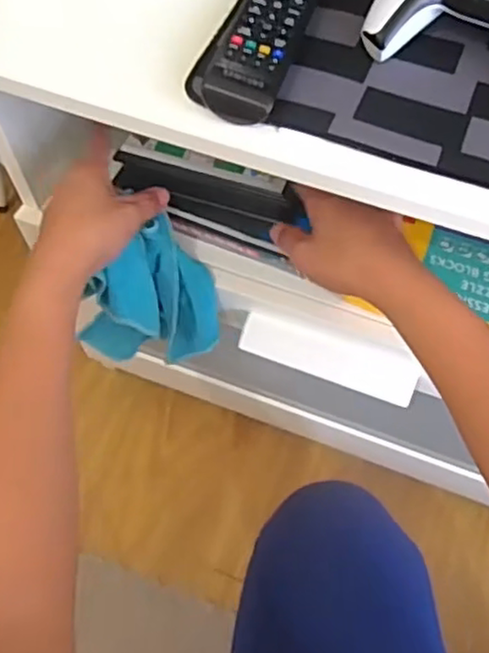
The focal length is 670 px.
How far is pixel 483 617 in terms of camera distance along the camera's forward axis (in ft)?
2.37

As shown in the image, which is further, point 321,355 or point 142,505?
point 142,505

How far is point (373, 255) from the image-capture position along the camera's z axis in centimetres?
41.6

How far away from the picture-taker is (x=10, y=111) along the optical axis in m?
0.52

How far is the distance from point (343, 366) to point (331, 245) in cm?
14.6

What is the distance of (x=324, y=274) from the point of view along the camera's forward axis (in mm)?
436

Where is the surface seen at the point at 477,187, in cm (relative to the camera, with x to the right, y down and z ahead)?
(13.7, -8.2, 37.5)

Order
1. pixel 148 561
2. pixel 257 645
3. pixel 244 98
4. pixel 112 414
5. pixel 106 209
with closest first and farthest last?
pixel 244 98 < pixel 106 209 < pixel 257 645 < pixel 148 561 < pixel 112 414

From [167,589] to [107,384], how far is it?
260 mm

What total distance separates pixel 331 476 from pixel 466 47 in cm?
53.7

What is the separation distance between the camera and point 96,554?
30.89 inches

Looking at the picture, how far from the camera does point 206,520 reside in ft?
2.66

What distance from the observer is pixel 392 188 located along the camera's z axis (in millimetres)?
381

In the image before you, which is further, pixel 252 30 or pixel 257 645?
pixel 257 645

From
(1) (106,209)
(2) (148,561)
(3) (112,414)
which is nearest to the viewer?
(1) (106,209)

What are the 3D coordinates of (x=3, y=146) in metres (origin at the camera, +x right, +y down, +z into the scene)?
(-0.187, -0.143, 0.530)

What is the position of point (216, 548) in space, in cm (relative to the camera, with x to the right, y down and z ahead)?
(-2.9, 24.9, 80.1)

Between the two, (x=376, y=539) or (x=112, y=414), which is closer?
(x=376, y=539)

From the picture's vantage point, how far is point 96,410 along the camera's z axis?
0.87 metres

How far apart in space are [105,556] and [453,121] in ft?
2.00

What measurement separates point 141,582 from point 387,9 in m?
0.63

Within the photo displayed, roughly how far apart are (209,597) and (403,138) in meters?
0.58

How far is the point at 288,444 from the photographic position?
0.84 meters
